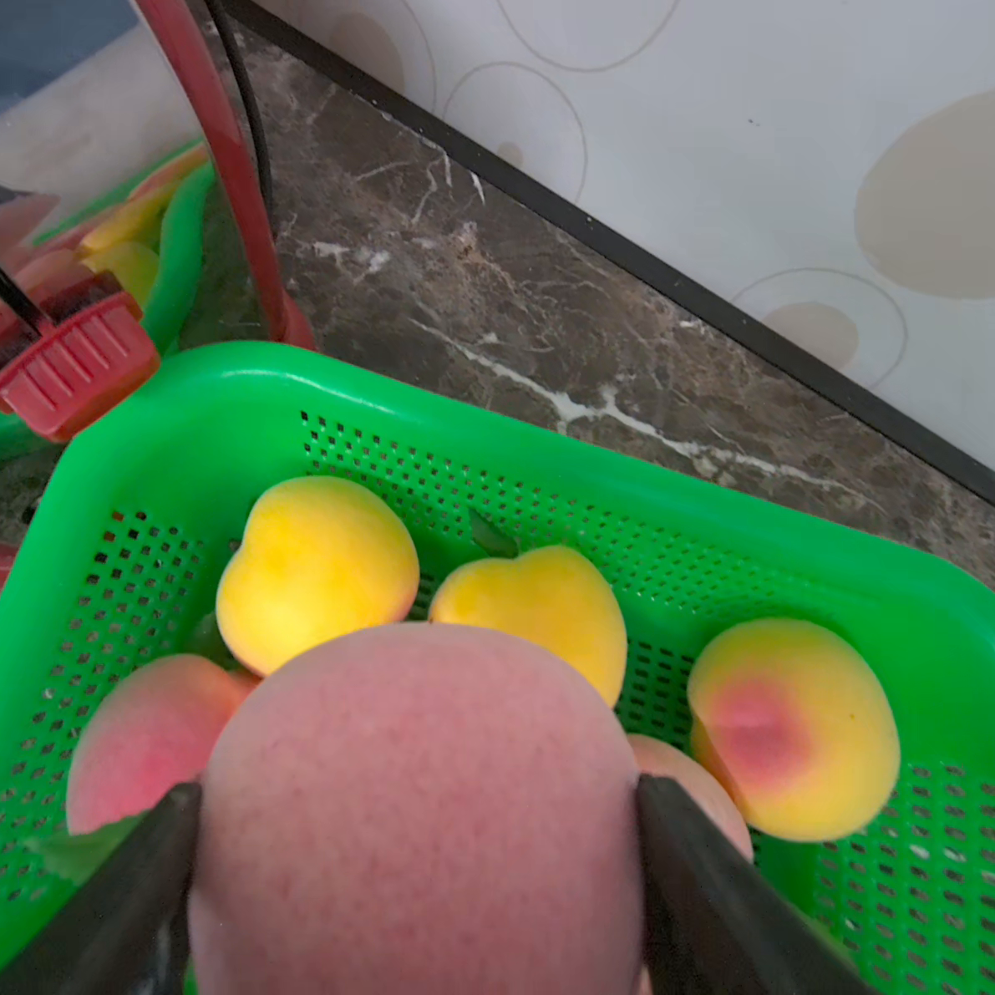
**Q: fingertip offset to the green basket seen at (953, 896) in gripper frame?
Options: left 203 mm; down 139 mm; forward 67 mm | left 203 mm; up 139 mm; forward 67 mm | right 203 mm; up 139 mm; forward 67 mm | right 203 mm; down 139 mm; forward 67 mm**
right 203 mm; down 139 mm; forward 67 mm

